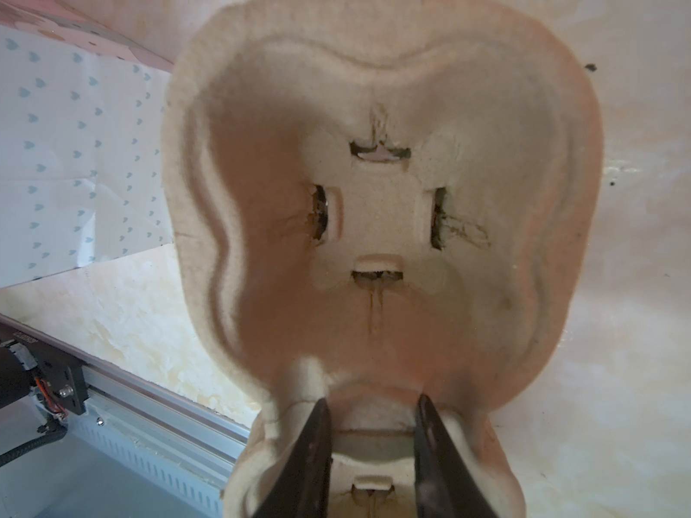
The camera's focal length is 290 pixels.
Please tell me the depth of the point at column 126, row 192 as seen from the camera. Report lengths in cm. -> 18.0 centimetres
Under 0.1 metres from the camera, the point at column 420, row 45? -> yes
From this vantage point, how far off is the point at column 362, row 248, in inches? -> 4.7 inches
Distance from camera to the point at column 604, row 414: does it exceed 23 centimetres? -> no
